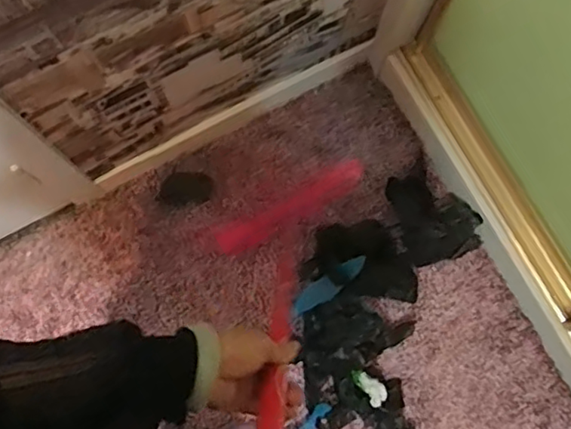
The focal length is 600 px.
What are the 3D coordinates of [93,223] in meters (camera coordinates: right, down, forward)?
(-0.407, 0.018, 1.264)

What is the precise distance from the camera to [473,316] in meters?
1.24

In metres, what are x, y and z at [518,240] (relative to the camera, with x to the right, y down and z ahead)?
(0.473, 0.053, 1.212)

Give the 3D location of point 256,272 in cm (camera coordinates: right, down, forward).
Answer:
(-6.0, 12.0, 124.3)

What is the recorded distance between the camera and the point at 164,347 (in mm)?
455

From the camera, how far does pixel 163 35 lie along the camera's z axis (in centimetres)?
86.2

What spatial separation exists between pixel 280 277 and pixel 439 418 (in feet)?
1.40

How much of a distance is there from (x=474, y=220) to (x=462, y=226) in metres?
0.03

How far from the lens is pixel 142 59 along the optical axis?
88.7cm

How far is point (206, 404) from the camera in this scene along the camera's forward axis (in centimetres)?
48.3

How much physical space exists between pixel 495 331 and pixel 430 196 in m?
0.31

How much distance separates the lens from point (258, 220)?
4.084ft

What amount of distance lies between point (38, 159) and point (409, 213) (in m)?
0.74

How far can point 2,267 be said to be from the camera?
123.8 cm

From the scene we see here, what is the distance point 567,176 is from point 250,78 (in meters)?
0.65

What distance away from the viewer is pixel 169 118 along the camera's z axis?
1124 mm

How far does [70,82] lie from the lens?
84.3 centimetres

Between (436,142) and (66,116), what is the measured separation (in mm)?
749
